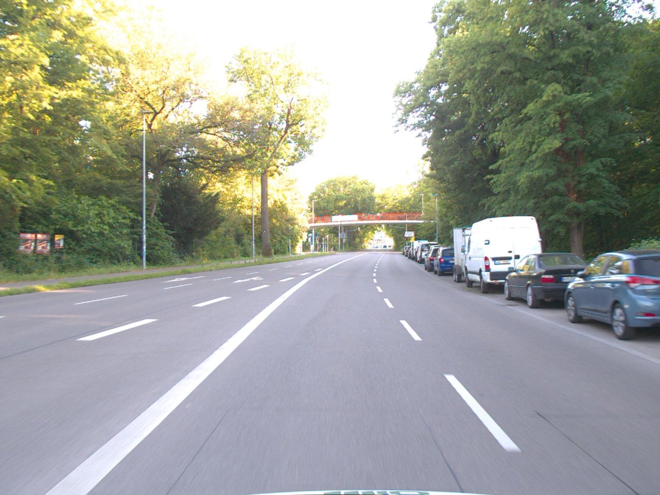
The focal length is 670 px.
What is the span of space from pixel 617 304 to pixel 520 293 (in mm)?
6824

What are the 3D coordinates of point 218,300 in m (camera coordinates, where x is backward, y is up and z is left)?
(-18.12, -1.37, 3.01)

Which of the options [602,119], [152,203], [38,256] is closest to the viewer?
[602,119]

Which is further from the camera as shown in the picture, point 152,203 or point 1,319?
point 152,203

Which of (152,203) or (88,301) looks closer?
(88,301)

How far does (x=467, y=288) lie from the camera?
2547 cm

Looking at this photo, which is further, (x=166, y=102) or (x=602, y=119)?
(x=166, y=102)

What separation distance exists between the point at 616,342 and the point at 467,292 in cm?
1234

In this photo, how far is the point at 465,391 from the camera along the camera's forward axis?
713 cm

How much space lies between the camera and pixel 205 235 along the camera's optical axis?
2058 inches

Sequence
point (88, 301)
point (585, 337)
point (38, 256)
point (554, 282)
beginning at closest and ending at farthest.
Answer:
1. point (585, 337)
2. point (554, 282)
3. point (88, 301)
4. point (38, 256)

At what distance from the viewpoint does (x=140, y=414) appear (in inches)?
237

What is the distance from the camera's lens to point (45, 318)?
528 inches

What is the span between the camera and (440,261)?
35.7 meters

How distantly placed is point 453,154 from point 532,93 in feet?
47.0

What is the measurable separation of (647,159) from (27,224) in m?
30.2

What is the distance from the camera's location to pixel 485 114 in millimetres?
36084

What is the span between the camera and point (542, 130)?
1038 inches

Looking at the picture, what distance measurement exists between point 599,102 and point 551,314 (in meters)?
14.3

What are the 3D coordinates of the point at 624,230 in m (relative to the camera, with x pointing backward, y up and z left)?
(-37.03, 0.90, -16.48)

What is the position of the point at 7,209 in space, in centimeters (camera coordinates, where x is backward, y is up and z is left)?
(-2641, 141, 1268)

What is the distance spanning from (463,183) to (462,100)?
4719 mm

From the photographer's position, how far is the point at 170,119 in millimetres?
44486
